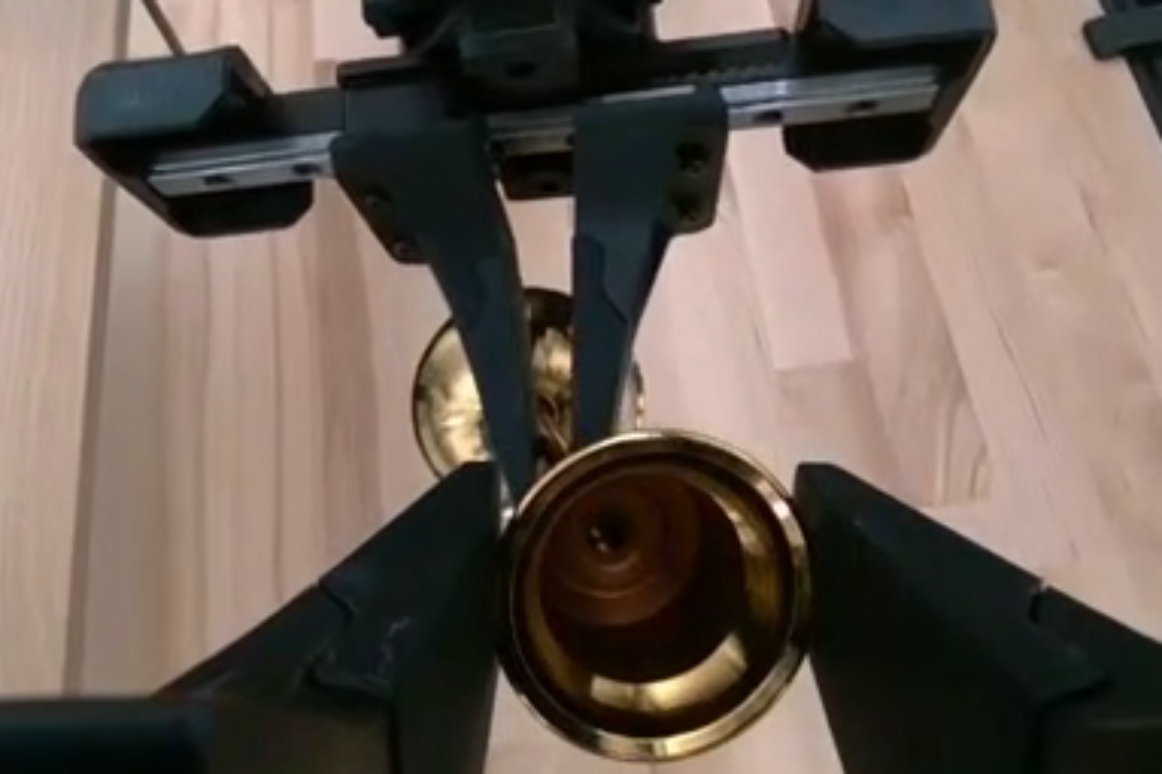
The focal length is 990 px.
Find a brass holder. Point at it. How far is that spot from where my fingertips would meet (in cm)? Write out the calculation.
Where the fingertips would meet: pixel (654, 519), depth ≈ 11.0 cm
Brass holder: pixel (629, 587), depth ≈ 10.9 cm
Forward = object depth - fingertip depth = 10.9 - 11.0 = -0.1 cm
Right of the fingertips ≈ -0.3 cm
Down from the fingertips ≈ 0.8 cm
Total distance = √(forward² + right² + down²) = √((-0.1)² + (-0.3)² + 0.8²) = 0.9 cm
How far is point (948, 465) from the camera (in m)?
0.478
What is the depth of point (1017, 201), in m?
0.536
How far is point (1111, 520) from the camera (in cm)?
46.4
